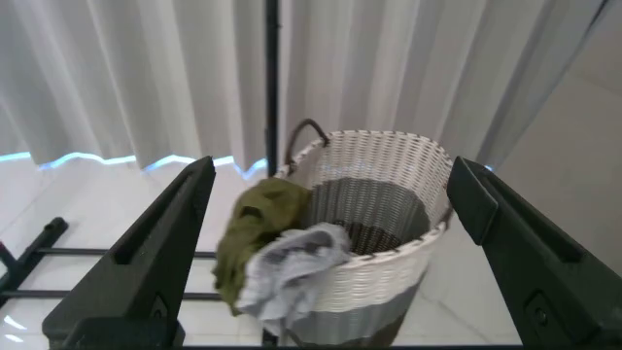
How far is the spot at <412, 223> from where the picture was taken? Around 83.9 cm
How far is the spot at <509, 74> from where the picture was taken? Around 117.5 cm
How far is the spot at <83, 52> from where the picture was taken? Around 108.5 cm
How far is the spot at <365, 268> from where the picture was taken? Around 46.1 cm
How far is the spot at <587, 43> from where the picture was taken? Around 97.1 cm
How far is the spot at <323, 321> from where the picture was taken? Around 57.0 cm
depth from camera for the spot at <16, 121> Around 118.3 cm
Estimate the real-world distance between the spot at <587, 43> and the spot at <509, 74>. Around 23.6 cm
